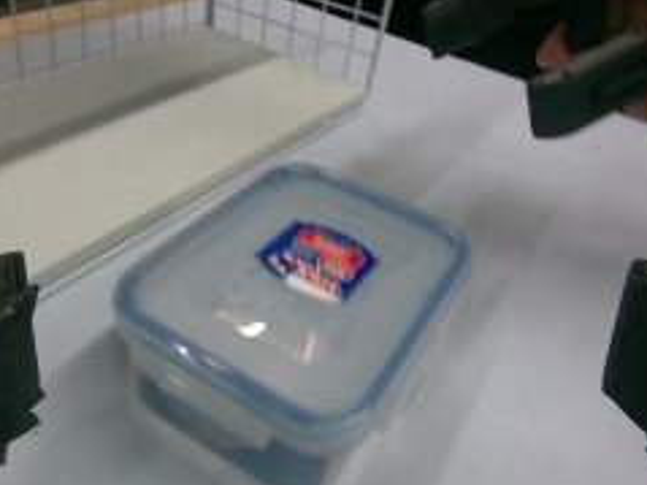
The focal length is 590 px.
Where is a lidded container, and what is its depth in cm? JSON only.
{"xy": [293, 312], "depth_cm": 18.7}
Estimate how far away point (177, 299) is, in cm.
18.6
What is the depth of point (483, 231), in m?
0.33
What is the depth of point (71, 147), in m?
0.32
